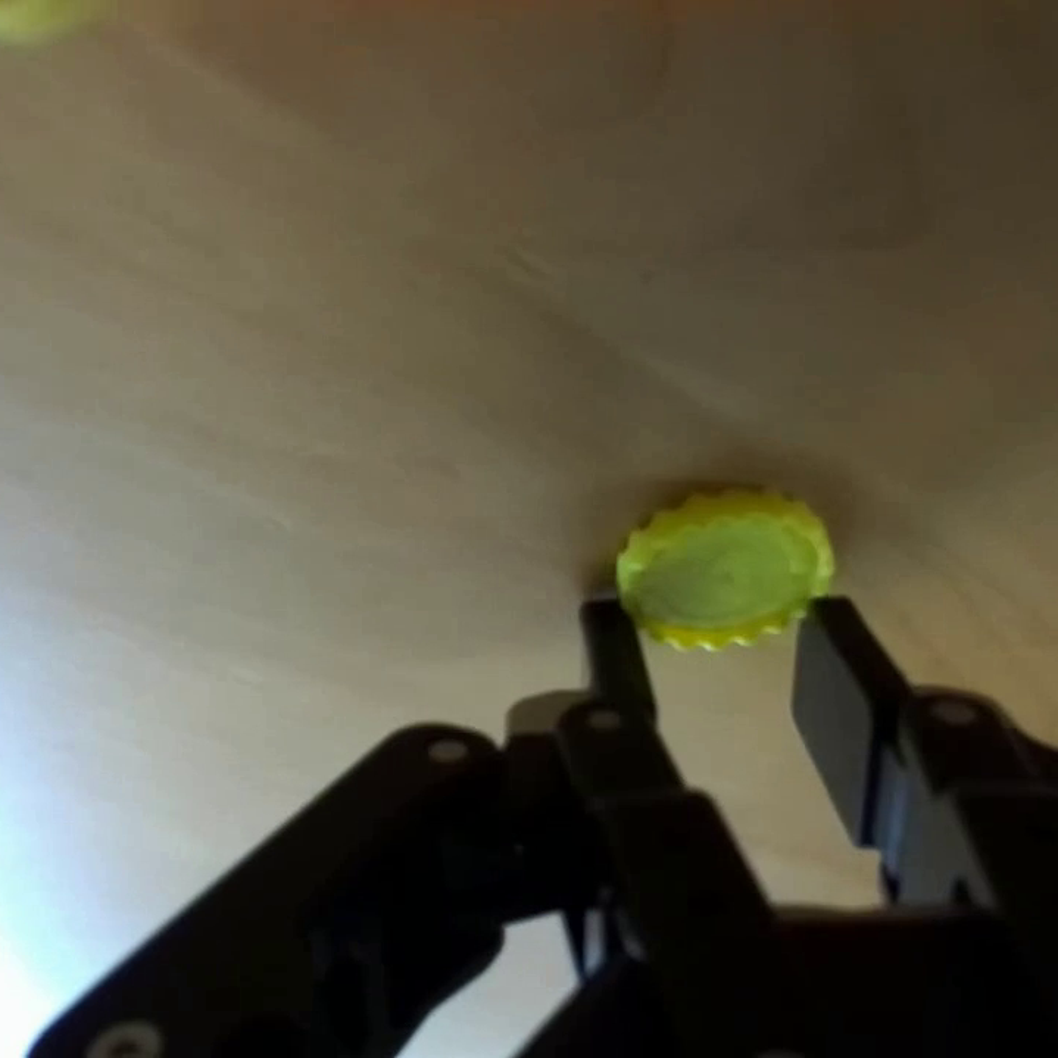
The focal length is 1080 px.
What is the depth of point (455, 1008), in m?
0.28
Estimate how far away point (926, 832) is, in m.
0.11
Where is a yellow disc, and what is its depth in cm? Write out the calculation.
Pixel: (727, 564)
Edges: (615, 568), (835, 568)
Apparent size = 835 - 615 = 220 px
True size ≈ 3.3 cm
Distance from the camera = focal length * true size / apparent size = 1080 * 3.3 / 220 = 16.2 cm
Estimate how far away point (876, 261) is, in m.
0.12
